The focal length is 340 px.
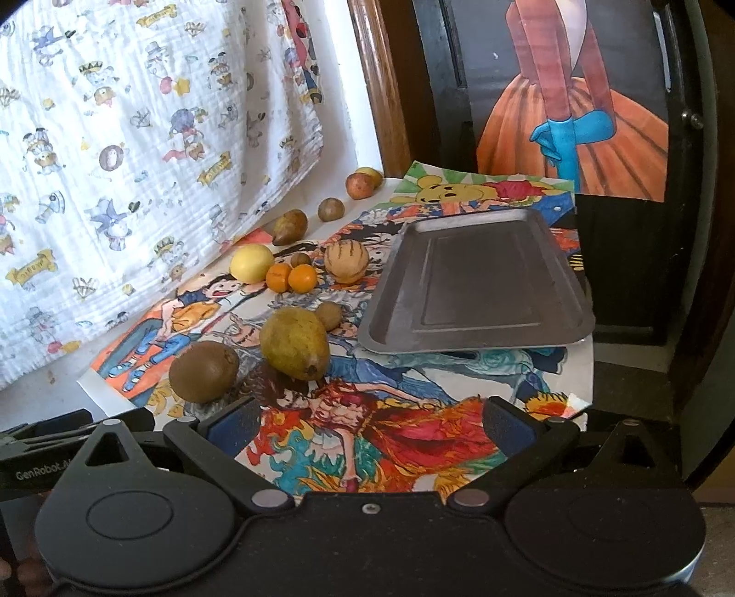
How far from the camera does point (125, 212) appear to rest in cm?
34.0

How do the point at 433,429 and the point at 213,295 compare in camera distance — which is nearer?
the point at 433,429

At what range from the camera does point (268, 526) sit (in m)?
0.048

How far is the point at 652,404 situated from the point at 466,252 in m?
0.918

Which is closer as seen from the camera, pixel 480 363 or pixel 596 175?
pixel 480 363

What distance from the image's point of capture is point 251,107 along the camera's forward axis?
1.601 feet

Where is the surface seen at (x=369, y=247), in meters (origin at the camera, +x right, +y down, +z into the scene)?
(-0.003, -0.097, 0.479)

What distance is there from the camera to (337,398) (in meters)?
0.253

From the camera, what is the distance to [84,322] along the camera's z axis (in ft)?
1.051

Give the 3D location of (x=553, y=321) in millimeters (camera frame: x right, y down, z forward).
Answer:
(155, 5, 264)

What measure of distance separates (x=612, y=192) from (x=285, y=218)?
874mm

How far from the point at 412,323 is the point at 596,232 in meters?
0.862

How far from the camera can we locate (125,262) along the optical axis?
0.354 meters

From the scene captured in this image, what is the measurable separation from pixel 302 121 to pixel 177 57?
0.294 metres

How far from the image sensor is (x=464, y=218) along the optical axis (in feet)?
1.556

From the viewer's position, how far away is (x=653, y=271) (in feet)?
2.687

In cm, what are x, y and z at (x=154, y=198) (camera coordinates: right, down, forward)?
(-28.9, -15.7, 37.2)

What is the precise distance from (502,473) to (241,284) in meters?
0.459

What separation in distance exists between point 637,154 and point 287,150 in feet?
2.968

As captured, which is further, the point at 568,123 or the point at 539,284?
the point at 568,123

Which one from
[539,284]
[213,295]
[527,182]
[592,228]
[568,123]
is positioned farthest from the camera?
[592,228]

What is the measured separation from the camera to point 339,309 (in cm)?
33.1

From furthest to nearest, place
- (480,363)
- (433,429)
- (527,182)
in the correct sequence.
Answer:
(527,182) → (480,363) → (433,429)
